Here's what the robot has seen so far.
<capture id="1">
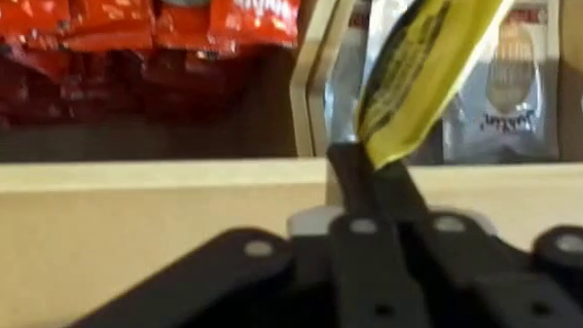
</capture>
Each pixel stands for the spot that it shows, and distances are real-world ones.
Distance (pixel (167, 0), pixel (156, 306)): 8.3 inches
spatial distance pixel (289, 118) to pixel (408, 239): 8.3 inches
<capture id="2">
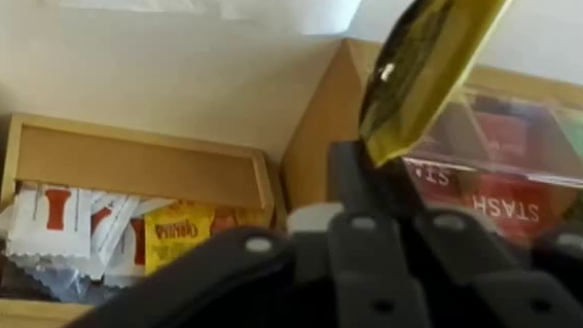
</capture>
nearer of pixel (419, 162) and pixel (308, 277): Pixel (308, 277)
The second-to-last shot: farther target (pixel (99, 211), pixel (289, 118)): Pixel (289, 118)
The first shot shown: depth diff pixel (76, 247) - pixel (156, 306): 4.9 inches
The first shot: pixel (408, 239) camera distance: 5.1 inches
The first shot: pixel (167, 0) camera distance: 11.7 inches
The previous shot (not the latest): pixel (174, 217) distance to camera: 9.6 inches
